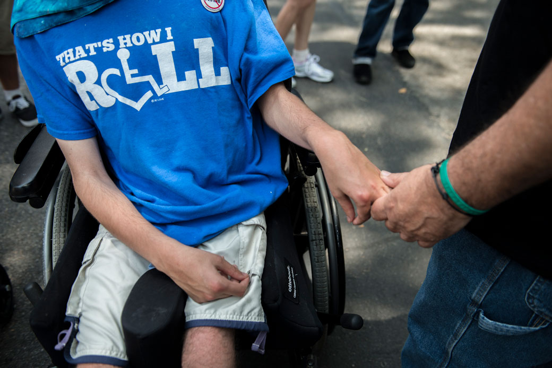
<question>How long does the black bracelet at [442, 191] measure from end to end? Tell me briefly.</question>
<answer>Measured along its longest side, the black bracelet at [442, 191] is about 8.3 cm.</answer>
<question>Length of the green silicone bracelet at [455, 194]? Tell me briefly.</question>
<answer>Lengthwise, the green silicone bracelet at [455, 194] comes in at around 7.6 cm.</answer>
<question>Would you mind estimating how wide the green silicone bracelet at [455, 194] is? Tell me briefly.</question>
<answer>The green silicone bracelet at [455, 194] measures 1.2 cm across.</answer>
